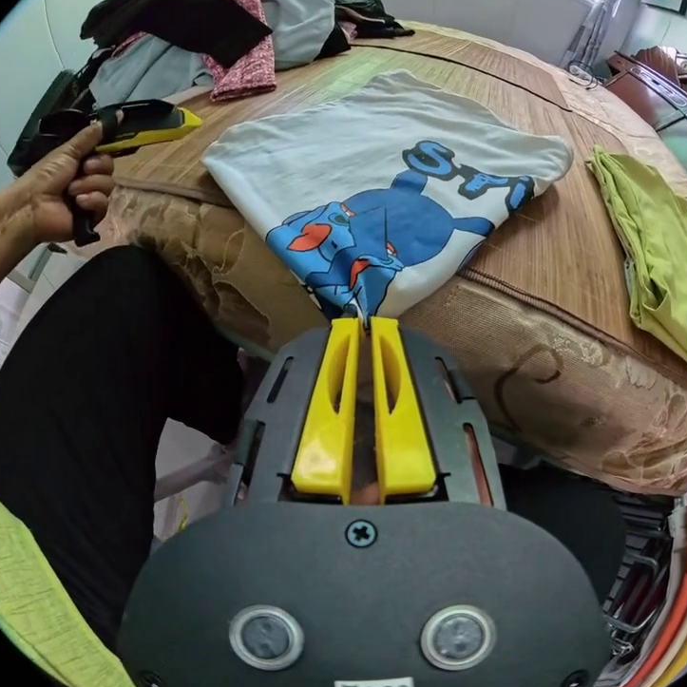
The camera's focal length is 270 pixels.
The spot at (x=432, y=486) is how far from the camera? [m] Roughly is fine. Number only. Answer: 0.06
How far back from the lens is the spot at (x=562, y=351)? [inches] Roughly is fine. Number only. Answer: 7
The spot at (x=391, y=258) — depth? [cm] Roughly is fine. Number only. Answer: 19
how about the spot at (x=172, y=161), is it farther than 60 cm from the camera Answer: no
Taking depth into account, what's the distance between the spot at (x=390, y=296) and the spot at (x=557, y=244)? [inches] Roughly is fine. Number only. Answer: 8
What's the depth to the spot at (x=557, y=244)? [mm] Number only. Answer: 216
